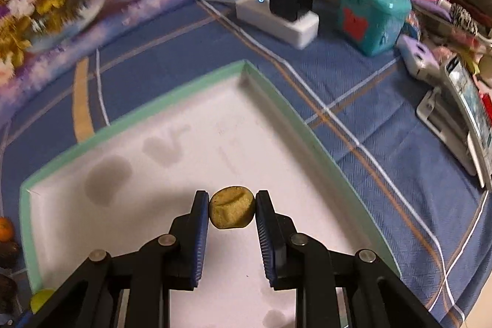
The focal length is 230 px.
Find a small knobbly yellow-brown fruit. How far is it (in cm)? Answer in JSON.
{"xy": [231, 209], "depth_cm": 10.2}
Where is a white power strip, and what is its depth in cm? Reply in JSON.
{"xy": [299, 34], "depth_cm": 23.8}
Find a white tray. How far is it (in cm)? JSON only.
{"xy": [114, 192], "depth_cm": 18.9}
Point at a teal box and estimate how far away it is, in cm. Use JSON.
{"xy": [373, 10], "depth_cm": 18.5}
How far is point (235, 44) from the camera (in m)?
0.267
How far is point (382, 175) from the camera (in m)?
0.166
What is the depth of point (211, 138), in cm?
20.4
